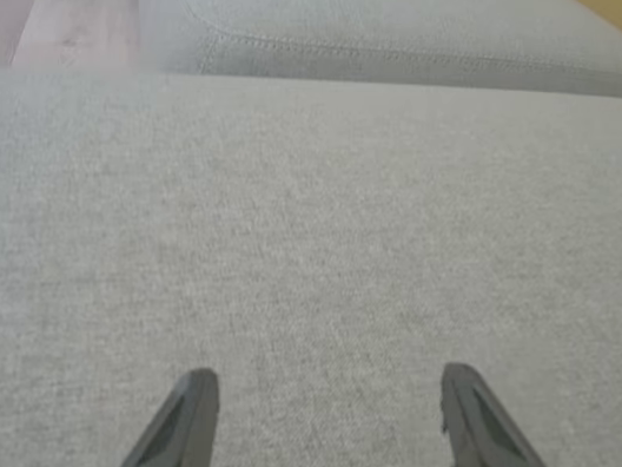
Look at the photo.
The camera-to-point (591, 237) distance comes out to 225 mm.
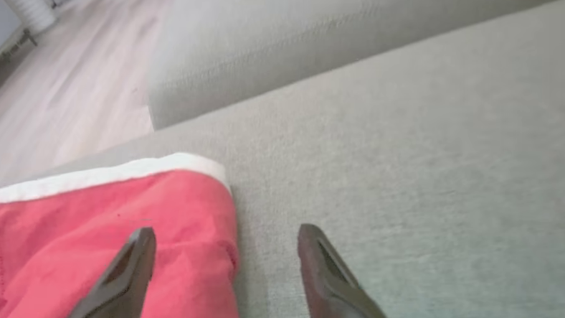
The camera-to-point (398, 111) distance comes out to 243 mm.
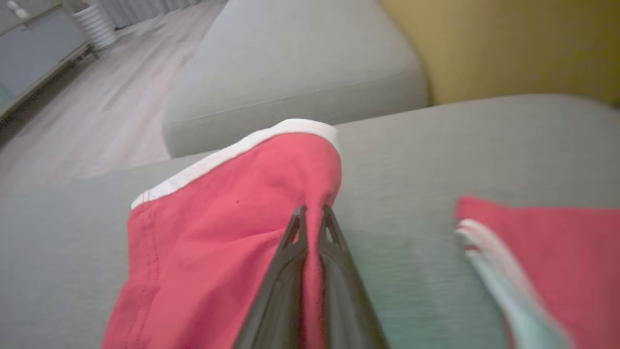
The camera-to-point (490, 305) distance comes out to 145 mm.
